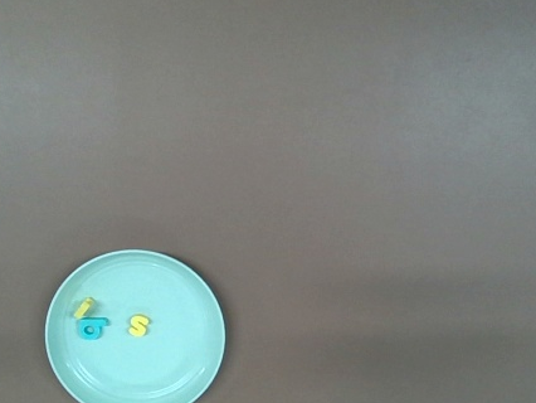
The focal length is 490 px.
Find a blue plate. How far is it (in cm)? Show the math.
Location: (128, 378)
Edge pixels: (45, 334), (224, 334)
Span in the image = 224 − 45 = 179 px
Real span ≈ 19.9 cm
Depth = focal length × real span / span in the image = 490 × 19.9 / 179 = 54.5 cm
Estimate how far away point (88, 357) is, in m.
0.562
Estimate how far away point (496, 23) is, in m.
0.520
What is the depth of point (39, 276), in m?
0.552
